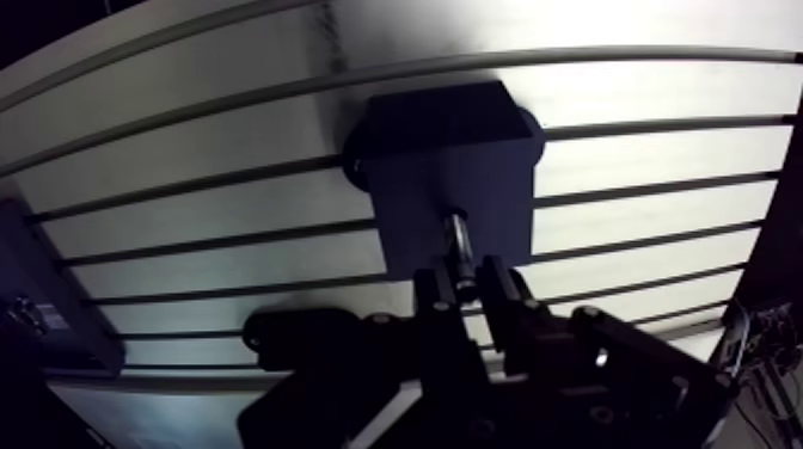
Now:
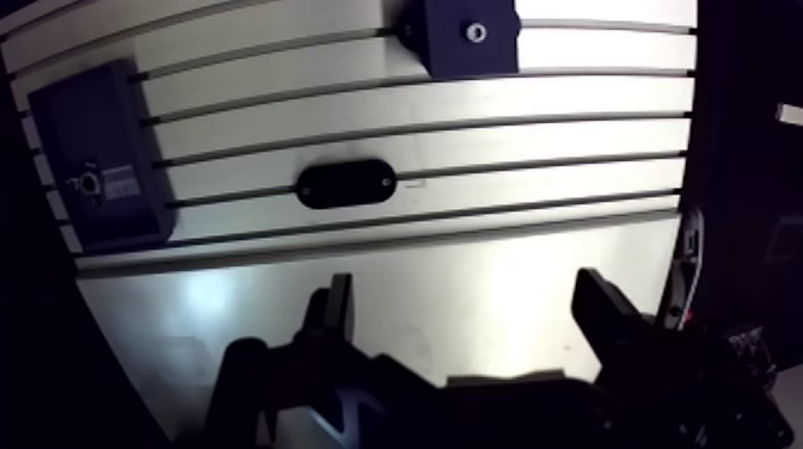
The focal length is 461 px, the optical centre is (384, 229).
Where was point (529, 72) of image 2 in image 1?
[551, 197]
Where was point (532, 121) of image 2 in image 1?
[549, 255]
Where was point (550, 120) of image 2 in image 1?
[575, 251]
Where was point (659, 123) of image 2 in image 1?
[719, 240]
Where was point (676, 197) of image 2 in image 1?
[724, 307]
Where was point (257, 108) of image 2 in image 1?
[176, 257]
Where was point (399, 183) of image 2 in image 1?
hidden
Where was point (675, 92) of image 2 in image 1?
[749, 202]
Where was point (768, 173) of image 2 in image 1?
out of view
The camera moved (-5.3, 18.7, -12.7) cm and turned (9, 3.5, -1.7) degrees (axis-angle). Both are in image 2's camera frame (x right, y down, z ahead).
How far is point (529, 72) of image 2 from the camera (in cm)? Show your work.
In image 1: (551, 197)
Lens distortion: too large to triangulate
Estimated depth: about 42.7 cm
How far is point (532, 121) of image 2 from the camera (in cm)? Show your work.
In image 1: (549, 255)
Lens distortion: too large to triangulate
Estimated depth: about 45.2 cm
